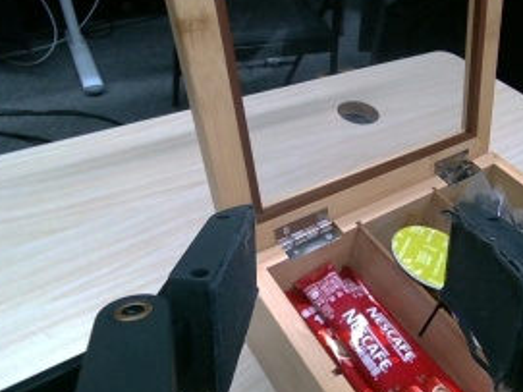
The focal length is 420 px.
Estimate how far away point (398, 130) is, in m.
0.284
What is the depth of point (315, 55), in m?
0.229
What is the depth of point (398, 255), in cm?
24.4
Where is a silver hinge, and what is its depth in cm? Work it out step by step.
Location: (311, 232)
Edge pixels: (301, 218), (314, 248)
Size in the image = √((314 − 301)² + (248 − 218)²) = 33 px
Physical size ≈ 2.0 cm
Depth = focal length × physical size / size in the image = 420 × 2.0 / 33 = 25.5 cm
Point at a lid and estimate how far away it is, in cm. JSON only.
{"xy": [323, 143], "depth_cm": 25.0}
